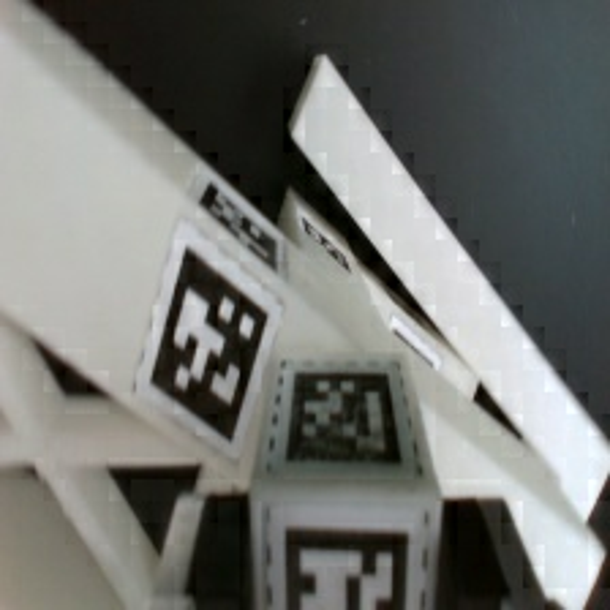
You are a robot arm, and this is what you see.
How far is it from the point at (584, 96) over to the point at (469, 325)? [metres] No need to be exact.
0.09m
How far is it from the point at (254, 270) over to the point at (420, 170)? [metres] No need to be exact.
0.12m
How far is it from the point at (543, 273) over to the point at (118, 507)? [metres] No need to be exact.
0.19m
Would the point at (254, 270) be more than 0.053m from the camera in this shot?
yes
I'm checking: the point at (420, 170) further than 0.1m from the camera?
yes
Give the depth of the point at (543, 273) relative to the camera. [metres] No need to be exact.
0.21m
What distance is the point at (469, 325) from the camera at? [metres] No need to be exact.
0.18m
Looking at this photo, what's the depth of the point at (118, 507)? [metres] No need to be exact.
0.12m
